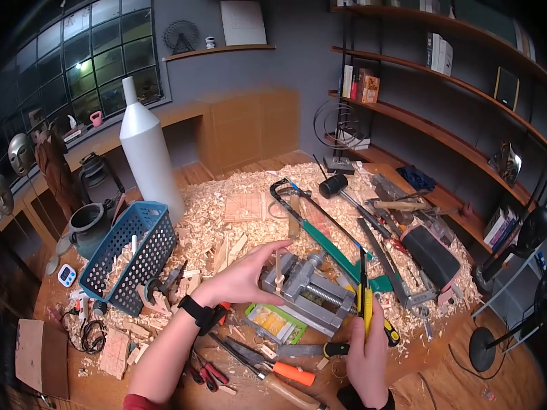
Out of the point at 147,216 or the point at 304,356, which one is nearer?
the point at 304,356

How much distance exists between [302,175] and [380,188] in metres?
0.290

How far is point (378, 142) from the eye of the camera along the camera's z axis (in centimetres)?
147.9

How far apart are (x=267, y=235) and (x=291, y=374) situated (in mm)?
343

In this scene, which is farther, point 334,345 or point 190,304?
point 334,345

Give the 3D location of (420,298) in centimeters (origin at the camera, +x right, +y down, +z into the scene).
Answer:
(36.4, 21.7, 38.6)

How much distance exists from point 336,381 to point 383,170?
2.797ft

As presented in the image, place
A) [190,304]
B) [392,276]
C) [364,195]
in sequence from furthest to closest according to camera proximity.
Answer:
[364,195], [392,276], [190,304]

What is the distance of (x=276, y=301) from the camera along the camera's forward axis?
324mm

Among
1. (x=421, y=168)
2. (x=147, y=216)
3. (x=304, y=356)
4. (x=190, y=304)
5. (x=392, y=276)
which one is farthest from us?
(x=421, y=168)

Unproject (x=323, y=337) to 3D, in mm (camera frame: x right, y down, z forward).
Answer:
(103, 266, 356)

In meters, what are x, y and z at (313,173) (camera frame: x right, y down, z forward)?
(0.153, -0.121, 0.792)

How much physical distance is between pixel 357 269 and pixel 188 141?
2224 mm

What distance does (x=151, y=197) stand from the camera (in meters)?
0.510

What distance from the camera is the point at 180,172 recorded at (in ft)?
7.224

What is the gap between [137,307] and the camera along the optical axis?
36.7 centimetres

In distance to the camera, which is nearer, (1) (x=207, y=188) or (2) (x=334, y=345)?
(2) (x=334, y=345)

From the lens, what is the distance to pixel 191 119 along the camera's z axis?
1952mm

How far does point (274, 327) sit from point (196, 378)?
0.187 metres

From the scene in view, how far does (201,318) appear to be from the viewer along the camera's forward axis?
269 millimetres

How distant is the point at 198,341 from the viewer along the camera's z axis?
343 mm

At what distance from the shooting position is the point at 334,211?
1.990 feet

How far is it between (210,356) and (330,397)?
0.815 ft
